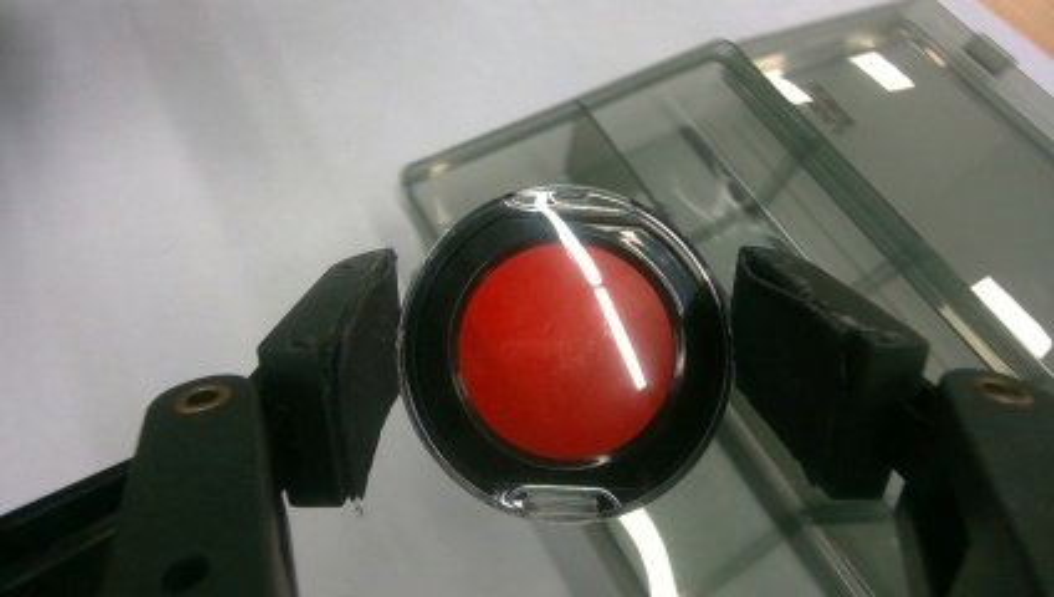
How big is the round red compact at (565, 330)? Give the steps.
Real span ≈ 5.3 cm
Edges: (565, 185), (565, 518)
Span in pixels = 518 − 185 = 333 px
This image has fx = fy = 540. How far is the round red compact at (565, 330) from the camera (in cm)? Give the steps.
Distance from the camera = focal length × real span / span in pixels = 540 × 5.3 / 333 = 8.6 cm
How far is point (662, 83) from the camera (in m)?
0.229
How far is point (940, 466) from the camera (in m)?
0.062
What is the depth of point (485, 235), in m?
0.090
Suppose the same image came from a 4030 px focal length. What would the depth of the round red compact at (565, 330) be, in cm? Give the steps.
Distance from the camera = focal length × real span / span in pixels = 4030 × 5.3 / 333 = 64.1 cm
